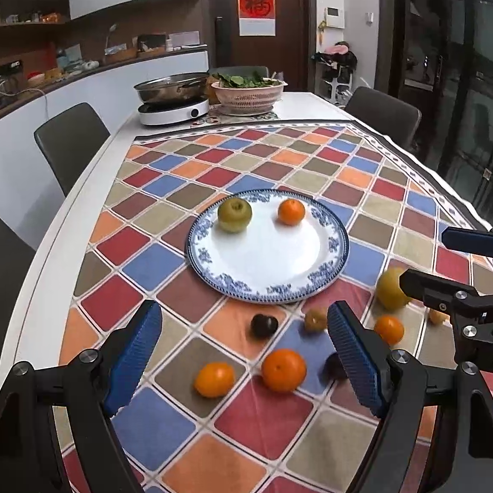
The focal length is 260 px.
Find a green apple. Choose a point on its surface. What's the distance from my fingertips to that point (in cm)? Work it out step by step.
Where the fingertips would meet: pixel (244, 303), depth ≈ 13.1 cm
Green apple: pixel (233, 213), depth ≈ 34.3 cm
Ahead = object depth − fingertip depth = 34.3 − 13.1 = 21.2 cm
Right of the fingertips ≈ -1.4 cm
Down from the fingertips ≈ -6.3 cm
Total distance = √(ahead² + right² + down²) = √(21.2² + (-1.4)² + (-6.3)²) = 22.2 cm
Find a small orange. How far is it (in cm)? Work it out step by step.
Position in the image: (290, 211)
Opposite edges: (277, 212), (305, 212)
Size in pixels = 305 − 277 = 28 px
Actual size ≈ 4.0 cm
Distance from the camera = focal length × actual size ÷ size in pixels = 260 × 4.0 ÷ 28 = 37.1 cm
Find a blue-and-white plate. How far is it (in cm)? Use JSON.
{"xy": [326, 278], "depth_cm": 29.0}
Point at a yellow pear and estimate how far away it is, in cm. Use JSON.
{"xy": [390, 288], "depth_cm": 24.6}
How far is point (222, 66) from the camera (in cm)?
199.1
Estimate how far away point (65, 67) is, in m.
1.456
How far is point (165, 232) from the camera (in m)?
0.381
